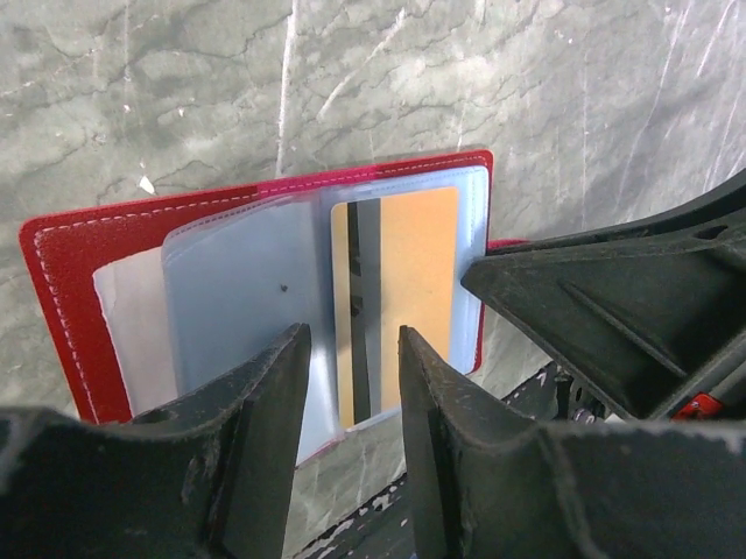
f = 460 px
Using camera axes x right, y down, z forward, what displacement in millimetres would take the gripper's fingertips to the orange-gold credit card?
[6, -33, 7]
